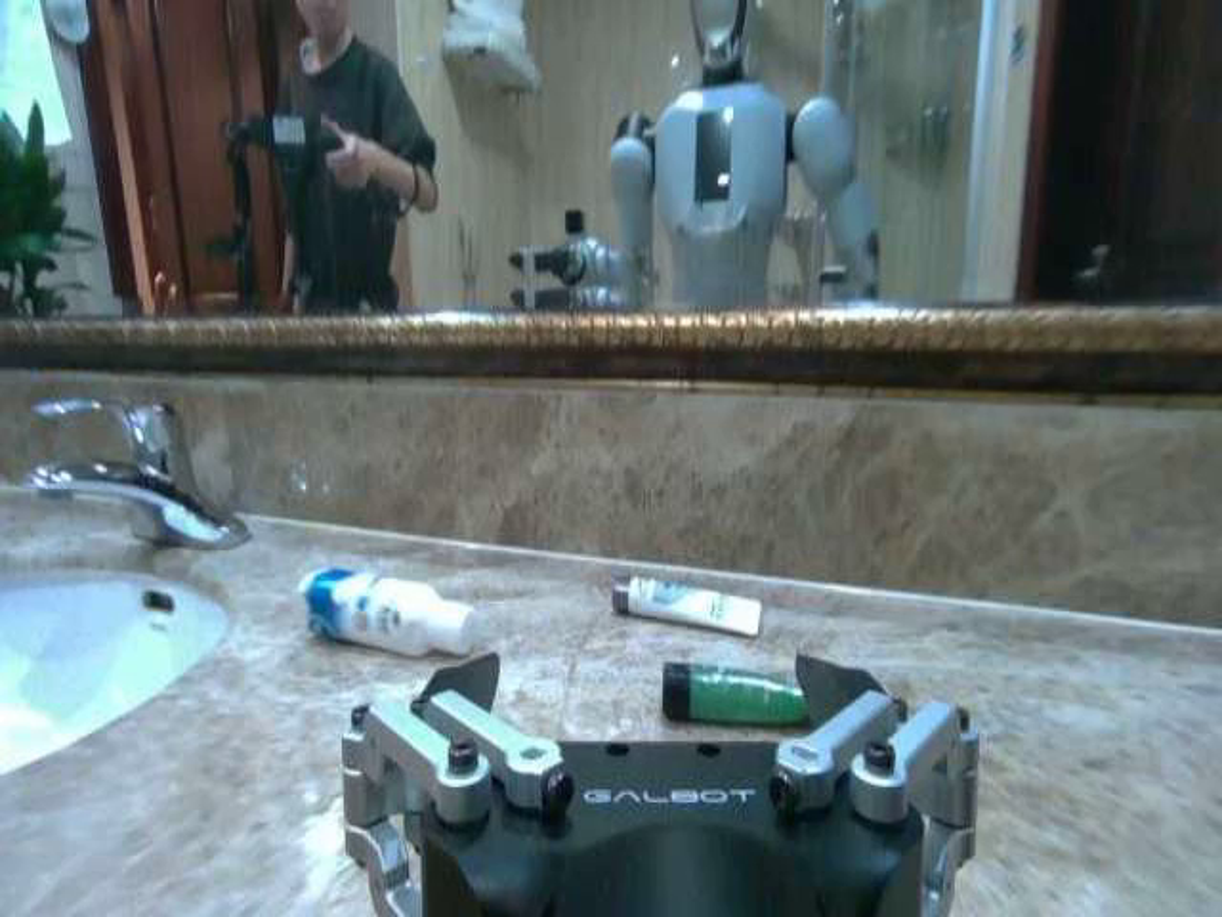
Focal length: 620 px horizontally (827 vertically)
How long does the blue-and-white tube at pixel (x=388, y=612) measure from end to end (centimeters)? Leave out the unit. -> 13.7
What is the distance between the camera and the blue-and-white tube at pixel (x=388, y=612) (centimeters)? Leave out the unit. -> 45.4
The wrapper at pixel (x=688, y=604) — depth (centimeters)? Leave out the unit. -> 47.5
